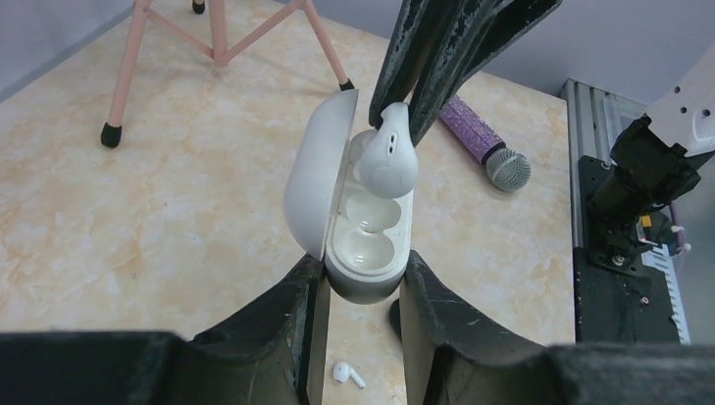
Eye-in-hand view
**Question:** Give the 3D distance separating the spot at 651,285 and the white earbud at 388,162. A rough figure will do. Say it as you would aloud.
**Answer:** fifty-two centimetres

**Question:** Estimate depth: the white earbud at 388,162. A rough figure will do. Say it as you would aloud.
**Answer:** twelve centimetres

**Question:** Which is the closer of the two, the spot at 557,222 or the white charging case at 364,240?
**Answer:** the white charging case at 364,240

